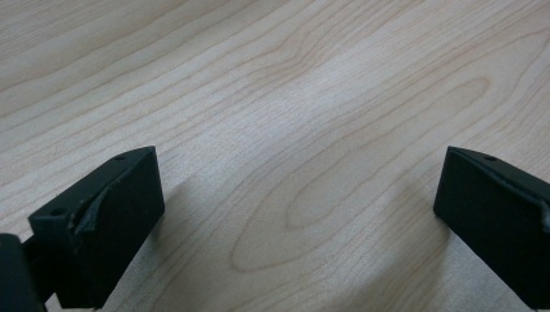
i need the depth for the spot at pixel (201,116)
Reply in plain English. Seen from the camera, the spot at pixel (201,116) lies at a depth of 14.9 centimeters.
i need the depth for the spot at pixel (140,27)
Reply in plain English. Seen from the camera, the spot at pixel (140,27) lies at a depth of 17.2 centimeters.
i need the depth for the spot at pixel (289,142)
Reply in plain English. Seen from the camera, the spot at pixel (289,142) lies at a depth of 14.4 centimeters.
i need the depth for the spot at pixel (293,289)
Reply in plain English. Seen from the camera, the spot at pixel (293,289) lies at a depth of 11.5 centimeters.
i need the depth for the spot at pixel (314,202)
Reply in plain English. Seen from the camera, the spot at pixel (314,202) lies at a depth of 13.2 centimeters.
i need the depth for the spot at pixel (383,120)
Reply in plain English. Seen from the camera, the spot at pixel (383,120) lies at a depth of 14.9 centimeters.
